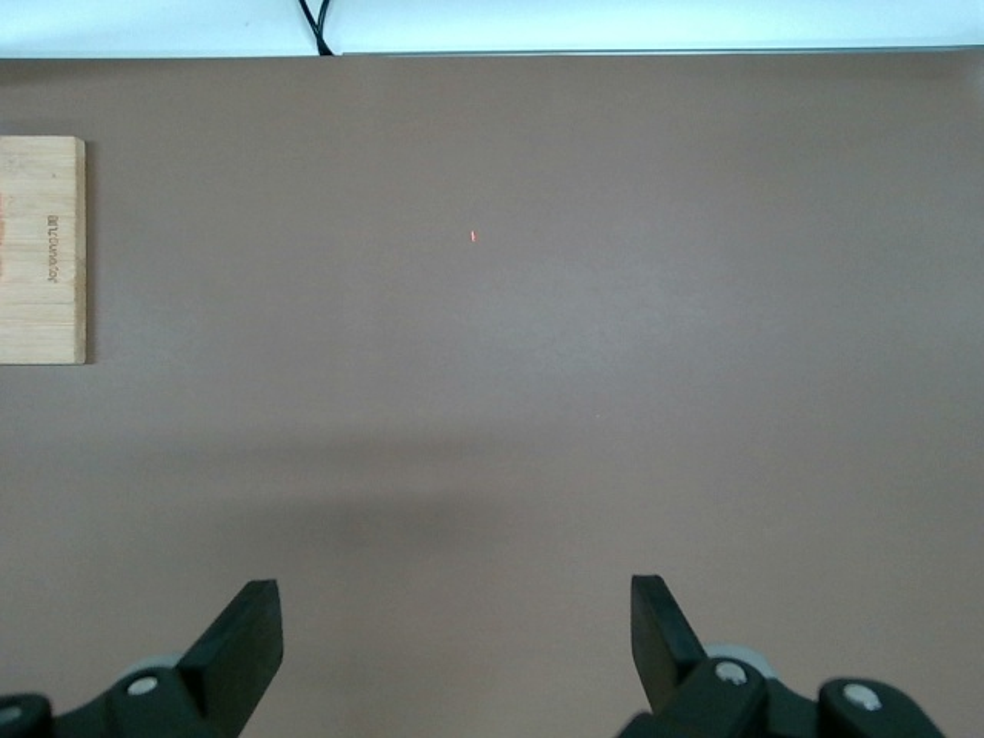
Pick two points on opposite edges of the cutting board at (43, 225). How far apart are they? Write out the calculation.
Real size: about 23.6 cm
Edge pixels: (43, 137), (43, 363)
Apparent size = 363 - 137 = 226 px
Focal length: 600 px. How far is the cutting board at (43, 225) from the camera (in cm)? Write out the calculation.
Depth = focal length * real size / apparent size = 600 * 23.6 / 226 = 62.7 cm
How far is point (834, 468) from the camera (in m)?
0.62
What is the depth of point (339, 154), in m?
0.63
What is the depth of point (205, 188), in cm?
62.8
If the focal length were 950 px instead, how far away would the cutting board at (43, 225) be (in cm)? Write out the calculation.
Depth = focal length * real size / apparent size = 950 * 23.6 / 226 = 99.2 cm
